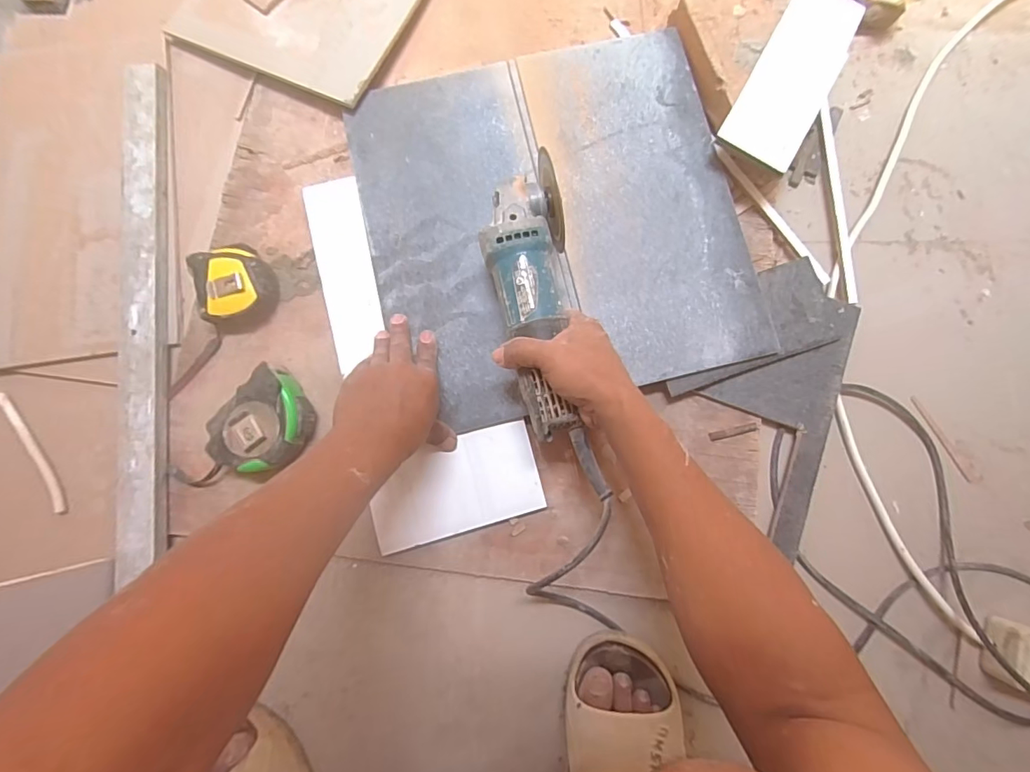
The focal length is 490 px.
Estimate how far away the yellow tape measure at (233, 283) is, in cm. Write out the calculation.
Endpoints: (225, 246), (246, 330)
True size: about 8.9 cm
Size in the image = sqrt((246 - 225)^2 + (330 - 246)^2) = 87 px
Distance from the camera = focal length * true size / size in the image = 490 * 8.9 / 87 = 50.1 cm
